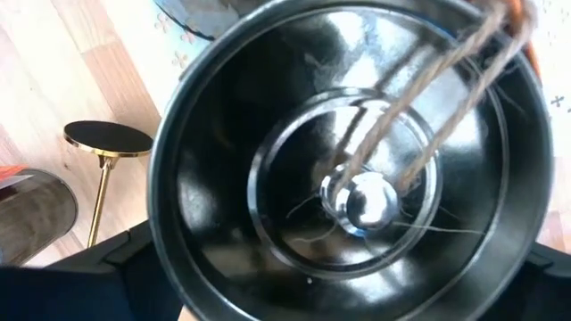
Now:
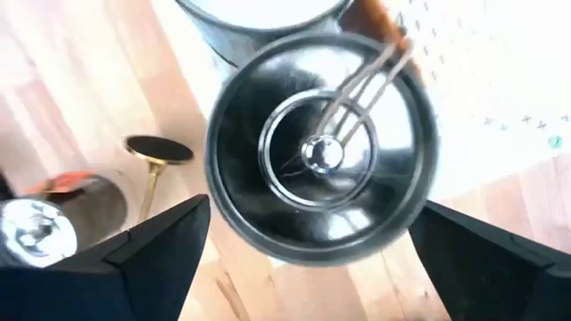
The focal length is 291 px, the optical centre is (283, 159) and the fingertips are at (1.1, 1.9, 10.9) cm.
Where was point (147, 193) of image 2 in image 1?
[98, 189]
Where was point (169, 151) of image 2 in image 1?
[121, 140]
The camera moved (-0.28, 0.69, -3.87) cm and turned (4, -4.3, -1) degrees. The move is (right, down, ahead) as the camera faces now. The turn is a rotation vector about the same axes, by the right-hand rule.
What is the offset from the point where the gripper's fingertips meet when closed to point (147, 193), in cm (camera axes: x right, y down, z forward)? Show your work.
Match in image 1: (98, 189)
Lens distortion: small
Corrected for the turn = (98, 189) rotated by (-4, 4.3, 1) degrees = (125, 205)
Disparity in x = 125 − 147 = -22 px
Pixels from centre = 125 − 283 = -158 px
Depth = (focal length × move right − pixels from centre × move ahead) / disparity = (291 × (-0.28) − (-158) × (-3.87)) / (-22) = (-81.48 − 611.46) / (-22) = -692.94 / (-22) = 31.5 cm
Right of the camera ≈ -14.9 cm
Down from the camera ≈ 3.7 cm
From the fingertips = (right, down, depth) − fingertips = (-14.9, 3.7, 31.5) − (1.1, 1.9, 10.9) = (-16.0, 1.8, 20.6) cm
Would the fingertips close on that exact spot? no
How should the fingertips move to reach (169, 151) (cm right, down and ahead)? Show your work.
Match in image 1: (121, 140)
Lens distortion: small
Corrected for the turn = (121, 140) rotated by (-4, 4.3, 1) degrees = (149, 158)
Disparity in x = 149 − 169 = -20 px
Pixels from centre = 149 − 283 = -134 px
Depth = (focal length × move right − pixels from centre × move ahead) / disparity = (291 × (-0.28) − (-134) × (-3.87)) / (-20) = (-81.48 − 518.58) / (-20) = -600.06 / (-20) = 30.0 cm
Right of the camera = (x − centre x) × depth / focal length = (169 − 283) × 30.0 / 291 = -11.8 cm
Down from the camera = (y − centre y) × depth / focal length = (151 − 159) × 30.0 / 291 = -0.8 cm
From the fingertips = (right, down, depth) − fingertips = (-11.8, -0.8, 30.0) − (1.1, 1.9, 10.9) = (-12.9, -2.7, 19.1) cm
Would the fingertips close on that exact spot? no
